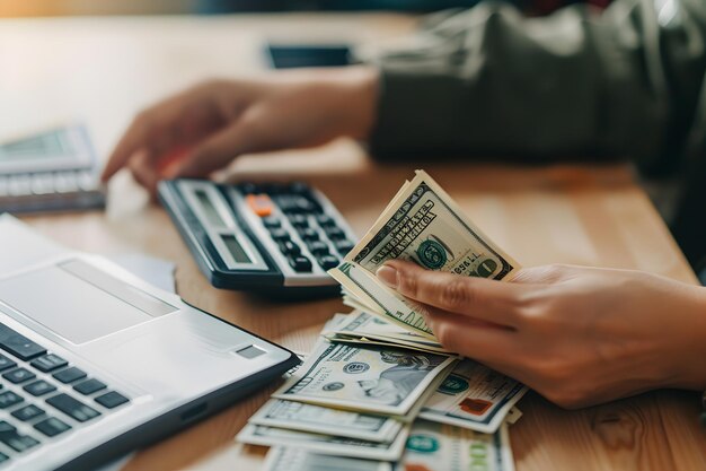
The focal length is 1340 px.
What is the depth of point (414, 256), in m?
0.70
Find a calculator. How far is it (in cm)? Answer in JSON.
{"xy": [259, 235], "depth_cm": 79.4}
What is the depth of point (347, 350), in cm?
70.3
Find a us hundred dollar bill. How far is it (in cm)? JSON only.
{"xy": [422, 245], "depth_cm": 70.1}
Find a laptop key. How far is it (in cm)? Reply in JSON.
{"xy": [72, 408], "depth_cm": 61.8}
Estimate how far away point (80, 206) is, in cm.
87.3
